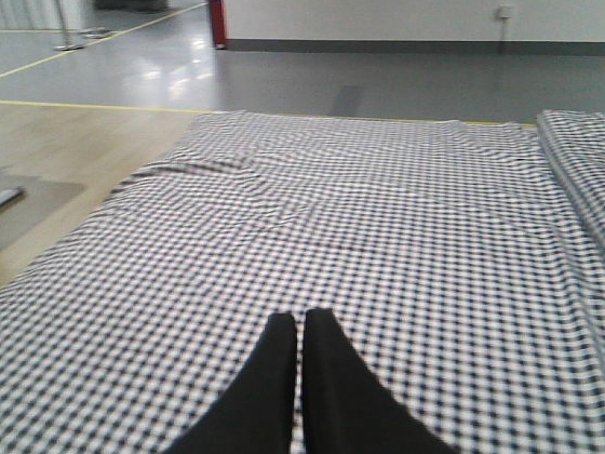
The estimated depth of pixel (71, 201) from the camera is 2.35 m.
Pixel (158, 175) lies at roughly 1.33 m from the camera.
Pixel (454, 182) appears at a camera distance of 1.23 m.
The vector from pixel (71, 201) to pixel (183, 155) has a length of 1.16 m.
The estimated depth of pixel (409, 240) from the camera is 1.01 m.
